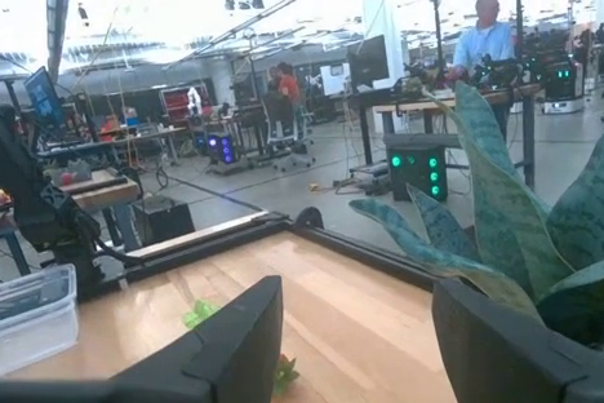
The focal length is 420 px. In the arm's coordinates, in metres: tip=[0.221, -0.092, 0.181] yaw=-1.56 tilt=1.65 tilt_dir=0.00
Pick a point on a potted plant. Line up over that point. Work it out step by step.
Potted plant: pixel (600, 265)
Where the gripper would land: below the picture
Gap right in the picture ≈ 0.097 m
Gap up in the picture ≈ 0.058 m
Picture right, in the arm's axes = (cos(yaw), sin(yaw)) = (cos(-1.56), sin(-1.56)) = (0.011, -1.000)
Picture up, in the arm's axes = (-sin(yaw), cos(yaw)) = (1.000, 0.011)
Move = gap right × picture right + gap up × picture up = 0.097 × (0.011, -1.000) + 0.058 × (1.000, 0.011) = (0.059, -0.096) m
Goal = tip + move = (0.221, -0.092) + (0.059, -0.096) = (0.280, -0.188) m
Distance to move = √(0.059² + (-0.096)²) = 0.113 m
Lined up to begin with (within 0.02 m)? 0.113 ≥ 0.02, so no
